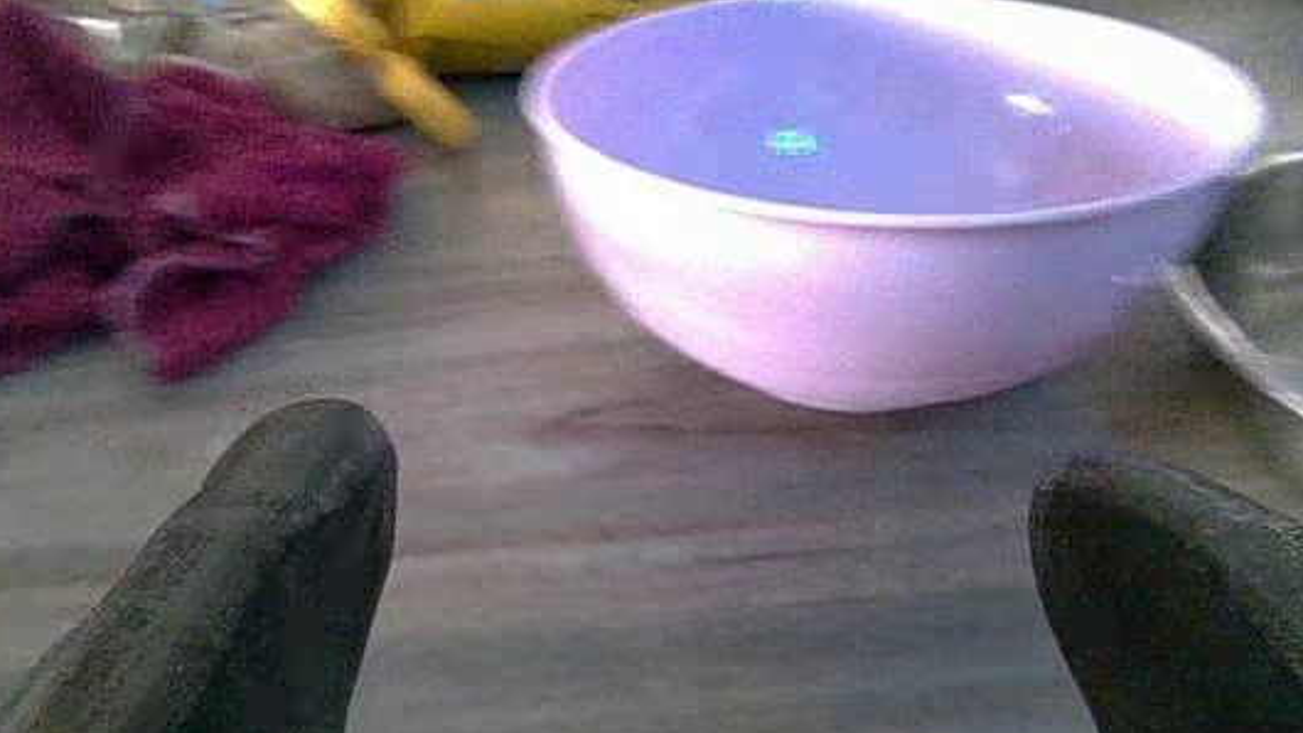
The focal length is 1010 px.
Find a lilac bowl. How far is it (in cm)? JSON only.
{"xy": [800, 175], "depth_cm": 24.8}
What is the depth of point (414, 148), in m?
0.350
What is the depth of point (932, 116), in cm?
25.0
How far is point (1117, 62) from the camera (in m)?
0.228
